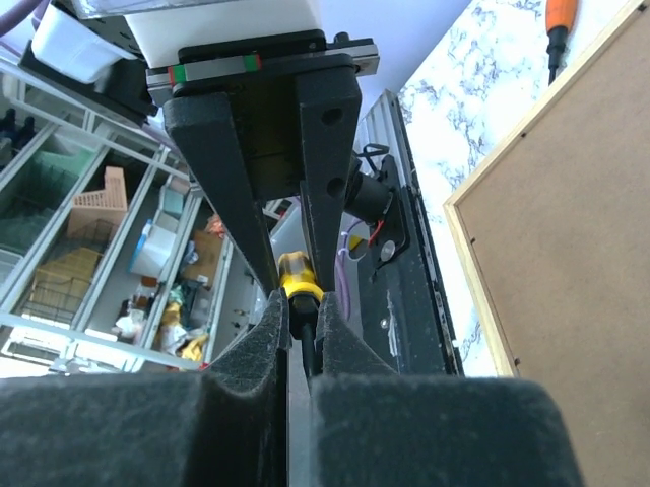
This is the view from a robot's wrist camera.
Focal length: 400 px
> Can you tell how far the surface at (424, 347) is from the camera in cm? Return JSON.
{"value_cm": 42.3}
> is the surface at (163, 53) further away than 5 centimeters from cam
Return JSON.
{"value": true}
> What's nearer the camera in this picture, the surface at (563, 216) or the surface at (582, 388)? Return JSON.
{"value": "surface at (582, 388)"}
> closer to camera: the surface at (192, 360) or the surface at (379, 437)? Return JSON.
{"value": "surface at (379, 437)"}
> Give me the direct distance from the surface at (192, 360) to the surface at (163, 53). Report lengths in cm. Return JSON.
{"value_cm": 222.6}
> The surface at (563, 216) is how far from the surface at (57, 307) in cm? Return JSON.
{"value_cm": 242.2}
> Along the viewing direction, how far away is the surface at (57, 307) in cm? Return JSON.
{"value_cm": 208.0}
